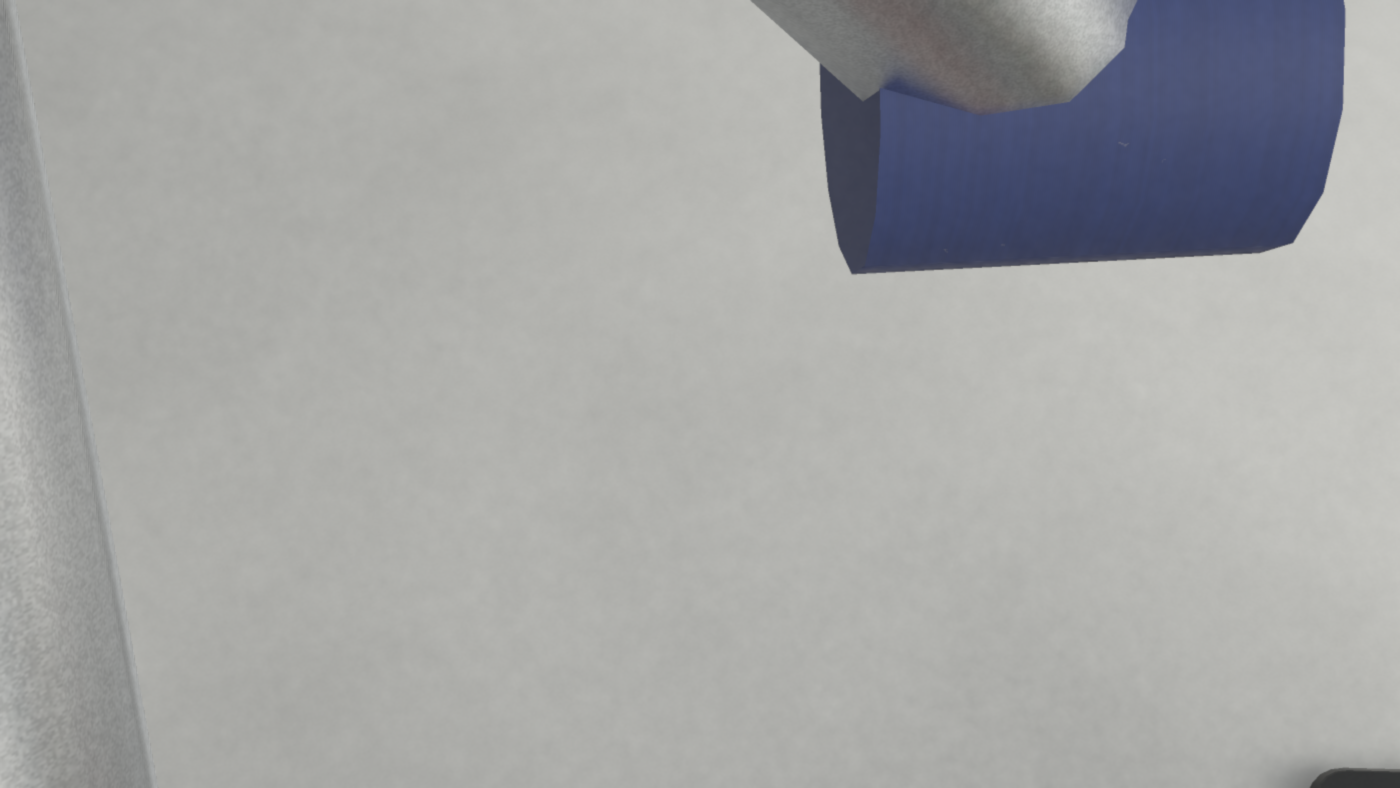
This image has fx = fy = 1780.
Point (802, 650): less than 32 centimeters from camera? True or false? False.
Compared to point (836, 90), how much farther from the lens is point (583, 658), in centimeters? Use a full sentence. Relative to the camera, point (583, 658) is deeper than point (836, 90) by 17 centimeters.
does point (32, 207) sit closer to the lens than point (186, 414) does
True or false? True.
Along the viewing direction, how far away is point (923, 68), in centimeters? Use a full sentence. From the lens, point (923, 68) is about 23 centimeters away.
Camera-to-point (458, 345) range, in centimeters? Use a full sentence. Point (458, 345) lies at roughly 53 centimeters from the camera.
